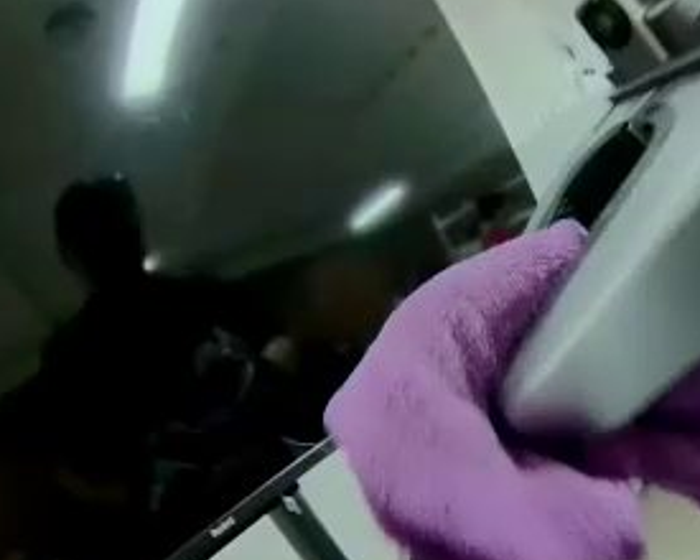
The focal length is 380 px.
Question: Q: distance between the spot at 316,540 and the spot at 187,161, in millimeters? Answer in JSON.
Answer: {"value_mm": 435}

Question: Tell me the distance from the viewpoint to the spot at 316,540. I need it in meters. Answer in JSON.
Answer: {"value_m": 0.423}

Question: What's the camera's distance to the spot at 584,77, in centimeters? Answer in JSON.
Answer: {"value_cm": 128.6}

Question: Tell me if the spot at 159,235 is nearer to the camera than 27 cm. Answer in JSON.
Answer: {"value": false}

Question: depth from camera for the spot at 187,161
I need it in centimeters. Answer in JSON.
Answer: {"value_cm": 38.7}

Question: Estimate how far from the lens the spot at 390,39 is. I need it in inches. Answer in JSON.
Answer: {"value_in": 22.8}

